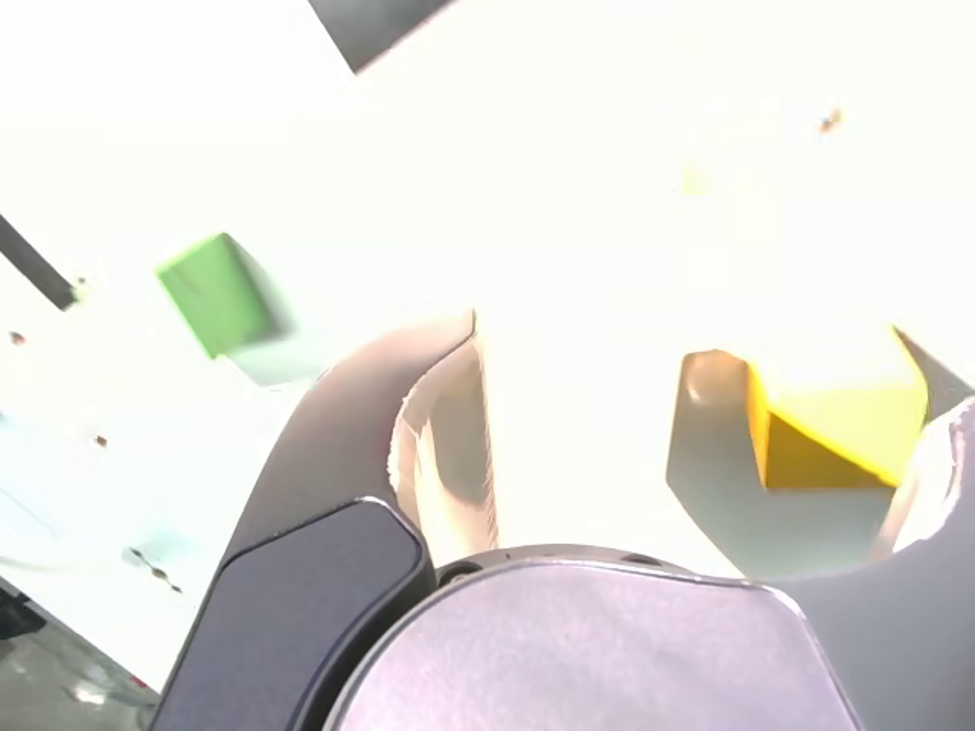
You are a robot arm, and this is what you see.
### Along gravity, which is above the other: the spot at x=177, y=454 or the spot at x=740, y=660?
spot at x=740, y=660

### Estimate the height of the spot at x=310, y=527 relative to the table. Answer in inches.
6

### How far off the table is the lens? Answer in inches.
7

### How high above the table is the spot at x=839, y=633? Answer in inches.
6

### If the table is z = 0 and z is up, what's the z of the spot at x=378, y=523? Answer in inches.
6

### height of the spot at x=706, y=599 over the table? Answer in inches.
6

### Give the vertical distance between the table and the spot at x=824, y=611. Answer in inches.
6

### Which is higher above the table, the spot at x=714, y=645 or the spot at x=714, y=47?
spot at x=714, y=645

